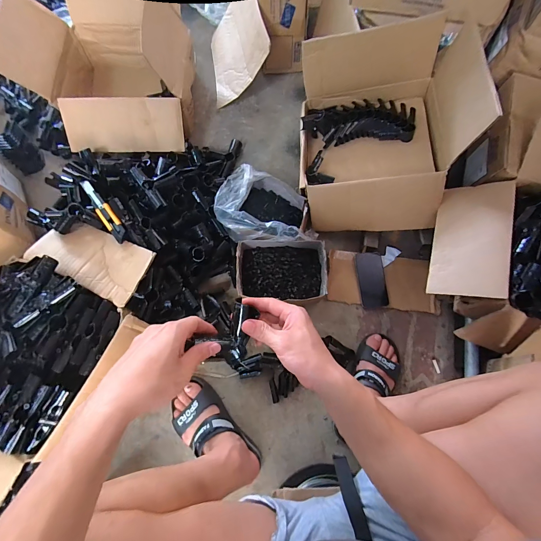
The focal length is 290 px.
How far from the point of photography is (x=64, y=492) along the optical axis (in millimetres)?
225

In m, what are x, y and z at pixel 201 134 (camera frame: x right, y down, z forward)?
(-0.217, -0.428, 0.905)

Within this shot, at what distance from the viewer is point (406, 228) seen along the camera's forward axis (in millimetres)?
728

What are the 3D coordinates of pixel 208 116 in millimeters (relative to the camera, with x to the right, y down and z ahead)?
(-198, -492, 920)

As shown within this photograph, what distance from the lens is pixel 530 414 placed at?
0.33 metres

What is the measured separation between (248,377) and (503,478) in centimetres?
46.7

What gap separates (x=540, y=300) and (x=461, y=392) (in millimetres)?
251

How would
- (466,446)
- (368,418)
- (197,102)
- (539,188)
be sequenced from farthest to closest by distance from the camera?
1. (197,102)
2. (539,188)
3. (466,446)
4. (368,418)

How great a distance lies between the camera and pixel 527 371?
0.35 m

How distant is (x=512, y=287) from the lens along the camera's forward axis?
523 mm

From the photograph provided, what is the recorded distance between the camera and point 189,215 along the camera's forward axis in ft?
2.35

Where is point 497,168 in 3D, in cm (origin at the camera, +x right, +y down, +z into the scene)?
(49.9, -22.4, 63.2)

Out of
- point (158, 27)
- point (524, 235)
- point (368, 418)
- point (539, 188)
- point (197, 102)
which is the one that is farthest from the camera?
point (197, 102)

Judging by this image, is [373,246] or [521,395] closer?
[521,395]

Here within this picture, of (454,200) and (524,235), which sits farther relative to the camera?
(454,200)

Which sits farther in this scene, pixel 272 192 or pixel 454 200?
pixel 272 192

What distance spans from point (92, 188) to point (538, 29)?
3.509 ft

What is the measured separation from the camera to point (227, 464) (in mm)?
526

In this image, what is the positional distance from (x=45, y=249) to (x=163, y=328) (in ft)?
1.66

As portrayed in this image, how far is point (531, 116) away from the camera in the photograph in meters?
0.63

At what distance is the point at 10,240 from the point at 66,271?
0.668 ft

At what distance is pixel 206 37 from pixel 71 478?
4.192 feet

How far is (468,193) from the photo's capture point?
0.65 metres
